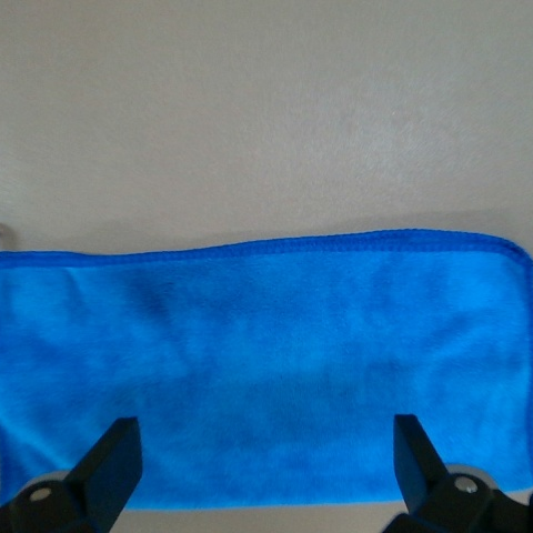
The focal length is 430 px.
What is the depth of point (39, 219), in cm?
22.4
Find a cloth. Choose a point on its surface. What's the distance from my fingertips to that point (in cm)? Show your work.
Where the fingertips would meet: pixel (267, 424), depth ≈ 16.4 cm
Cloth: pixel (264, 360), depth ≈ 23.0 cm
Forward = object depth - fingertip depth = 23.0 - 16.4 = 6.6 cm
Right of the fingertips ≈ -0.6 cm
Down from the fingertips ≈ -1.1 cm
Distance = √(forward² + right² + down²) = √(6.6² + (-0.6)² + (-1.1)²) = 6.7 cm
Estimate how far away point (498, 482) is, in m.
0.23
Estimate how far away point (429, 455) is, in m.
0.12
